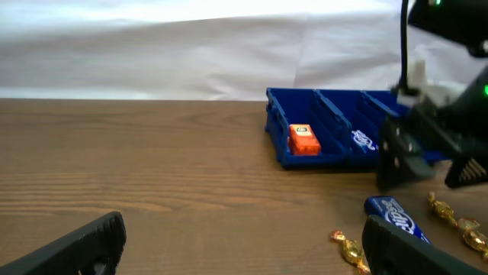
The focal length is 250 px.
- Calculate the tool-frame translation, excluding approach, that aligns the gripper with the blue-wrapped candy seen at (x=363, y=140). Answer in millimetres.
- Right: 200 millimetres and down: 125 millimetres.
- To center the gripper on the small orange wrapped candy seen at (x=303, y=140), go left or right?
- Right.
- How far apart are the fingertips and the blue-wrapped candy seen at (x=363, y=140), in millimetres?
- 406 millimetres.
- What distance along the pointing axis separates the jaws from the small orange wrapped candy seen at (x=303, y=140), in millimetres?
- 286 millimetres.
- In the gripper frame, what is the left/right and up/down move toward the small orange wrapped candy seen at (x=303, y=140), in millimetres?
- Right: 84 millimetres and down: 106 millimetres.
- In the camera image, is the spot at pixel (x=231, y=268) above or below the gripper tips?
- Below.
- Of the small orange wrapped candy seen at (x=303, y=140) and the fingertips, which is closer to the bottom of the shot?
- The fingertips.
